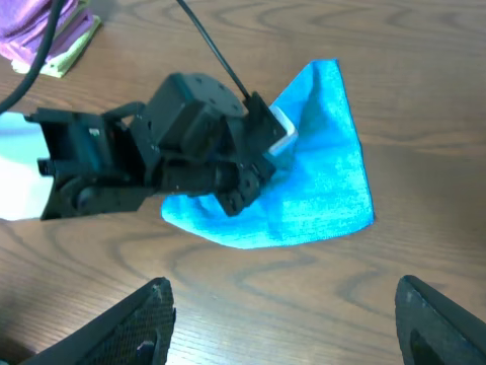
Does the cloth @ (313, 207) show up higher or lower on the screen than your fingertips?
higher

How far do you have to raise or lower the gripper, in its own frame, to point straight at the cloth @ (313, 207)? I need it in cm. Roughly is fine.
down: 15 cm

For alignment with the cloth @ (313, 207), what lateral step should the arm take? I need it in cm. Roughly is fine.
right: 4 cm

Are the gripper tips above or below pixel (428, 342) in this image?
above

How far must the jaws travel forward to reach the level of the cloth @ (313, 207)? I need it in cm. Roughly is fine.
33 cm

